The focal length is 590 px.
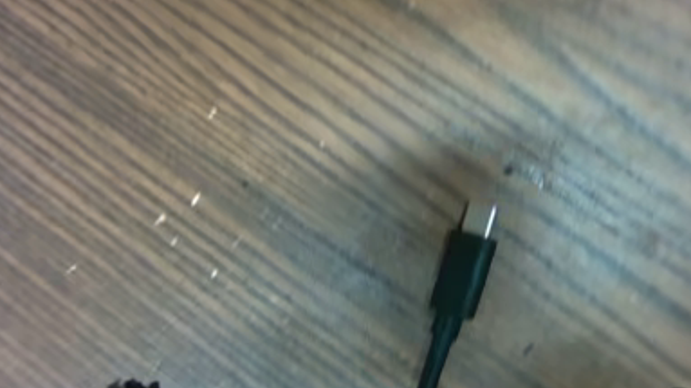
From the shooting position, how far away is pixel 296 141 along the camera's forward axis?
154 millimetres

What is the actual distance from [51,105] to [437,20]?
0.350 ft

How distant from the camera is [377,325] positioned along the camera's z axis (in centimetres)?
14.7

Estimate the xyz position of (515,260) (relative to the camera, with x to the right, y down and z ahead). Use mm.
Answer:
(42, 16, 141)

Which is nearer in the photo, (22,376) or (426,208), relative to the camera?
(426,208)

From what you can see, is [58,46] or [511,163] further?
[58,46]

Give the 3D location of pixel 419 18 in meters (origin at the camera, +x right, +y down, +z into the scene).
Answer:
(0.019, -0.045, 0.149)

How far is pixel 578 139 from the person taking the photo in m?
0.139

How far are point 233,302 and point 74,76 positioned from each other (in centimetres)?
7.5

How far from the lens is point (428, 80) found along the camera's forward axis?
0.148 m

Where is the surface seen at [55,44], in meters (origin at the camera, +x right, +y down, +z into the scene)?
(-0.078, -0.041, 0.170)

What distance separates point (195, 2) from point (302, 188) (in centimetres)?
5.8

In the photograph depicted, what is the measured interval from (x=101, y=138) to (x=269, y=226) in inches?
2.06

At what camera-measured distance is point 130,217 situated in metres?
0.162

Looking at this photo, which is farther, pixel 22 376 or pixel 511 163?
pixel 22 376

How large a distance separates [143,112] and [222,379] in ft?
0.240

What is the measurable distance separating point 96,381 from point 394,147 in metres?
0.100

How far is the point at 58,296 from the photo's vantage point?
16.5 centimetres

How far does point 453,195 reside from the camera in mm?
145

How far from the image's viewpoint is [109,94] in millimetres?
166

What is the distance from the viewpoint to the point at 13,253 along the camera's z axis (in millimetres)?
169
